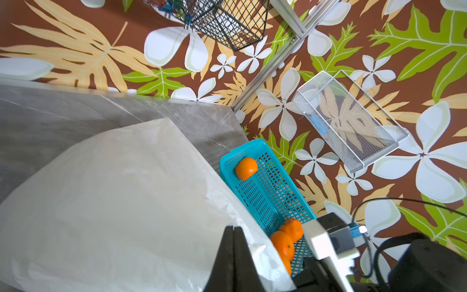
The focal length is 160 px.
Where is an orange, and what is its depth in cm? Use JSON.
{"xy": [247, 166], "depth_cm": 51.5}
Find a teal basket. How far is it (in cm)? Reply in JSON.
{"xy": [273, 200], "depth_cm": 59.2}
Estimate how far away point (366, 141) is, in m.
0.504
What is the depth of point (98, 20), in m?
0.312
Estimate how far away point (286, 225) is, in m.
0.502
